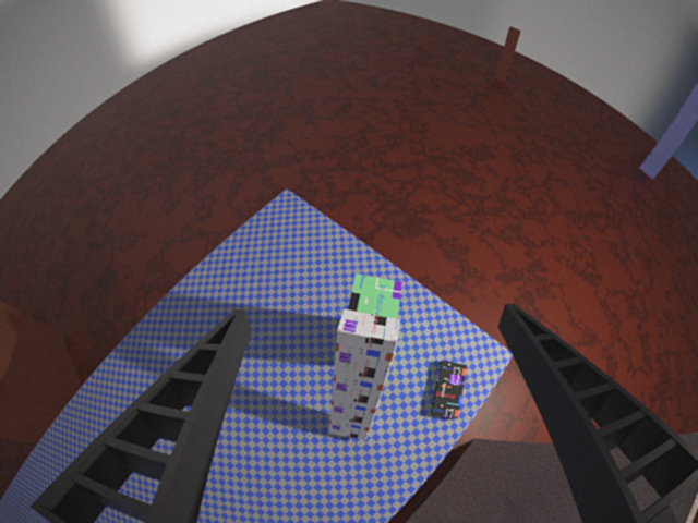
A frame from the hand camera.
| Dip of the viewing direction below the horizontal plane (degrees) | 61 |
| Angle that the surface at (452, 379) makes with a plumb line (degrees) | 90 |
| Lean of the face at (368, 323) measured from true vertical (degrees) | 62 |
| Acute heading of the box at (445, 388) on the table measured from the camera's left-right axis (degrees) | 75 |
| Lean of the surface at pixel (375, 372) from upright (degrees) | 28 |
